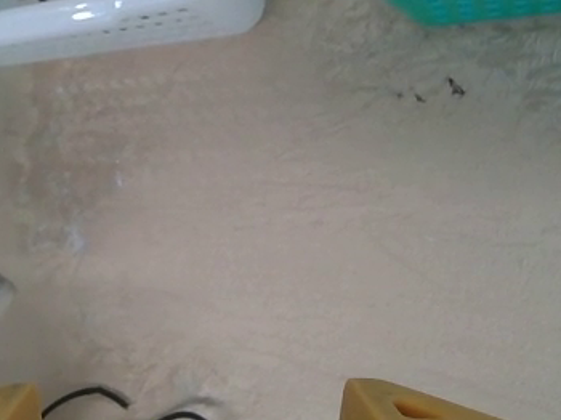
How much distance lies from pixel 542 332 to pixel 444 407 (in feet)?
0.679

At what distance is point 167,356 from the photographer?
1.052 ft

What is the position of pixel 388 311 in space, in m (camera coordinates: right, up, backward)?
(0.047, -0.045, -0.293)

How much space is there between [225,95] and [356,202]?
0.311 feet

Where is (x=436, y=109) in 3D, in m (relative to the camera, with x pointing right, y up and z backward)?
(0.072, 0.047, -0.306)

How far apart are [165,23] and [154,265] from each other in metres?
0.126

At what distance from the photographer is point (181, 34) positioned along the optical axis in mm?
330

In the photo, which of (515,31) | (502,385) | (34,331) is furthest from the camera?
(34,331)

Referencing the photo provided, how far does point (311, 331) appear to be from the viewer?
301 mm

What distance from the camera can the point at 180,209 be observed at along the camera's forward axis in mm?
336

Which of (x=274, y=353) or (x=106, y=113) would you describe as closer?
(x=274, y=353)

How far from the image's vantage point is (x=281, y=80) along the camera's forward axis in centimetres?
33.4

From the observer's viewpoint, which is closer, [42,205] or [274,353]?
[274,353]

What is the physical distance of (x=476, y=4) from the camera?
0.888 ft

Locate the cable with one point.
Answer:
(201,414)

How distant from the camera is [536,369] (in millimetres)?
271

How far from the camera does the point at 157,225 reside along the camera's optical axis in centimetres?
33.9

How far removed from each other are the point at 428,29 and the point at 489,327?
142 mm
